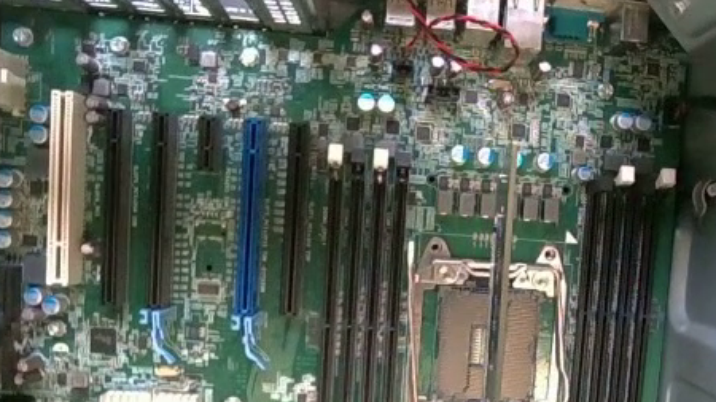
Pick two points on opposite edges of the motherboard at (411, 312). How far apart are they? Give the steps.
True size ≈ 30.3 cm
Edges: (22, 312), (662, 313)
Apparent size = √((662 − 22)² + (313 − 312)²) = 640 px
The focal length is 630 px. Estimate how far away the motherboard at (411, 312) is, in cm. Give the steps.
Distance from the camera = focal length × true size ÷ apparent size = 630 × 30.3 ÷ 640 = 29.8 cm
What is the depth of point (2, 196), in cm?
27.6
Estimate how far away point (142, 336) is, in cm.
29.6
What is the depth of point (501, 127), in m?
0.303
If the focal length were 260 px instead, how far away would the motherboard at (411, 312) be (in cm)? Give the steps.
Distance from the camera = focal length × true size ÷ apparent size = 260 × 30.3 ÷ 640 = 12.3 cm
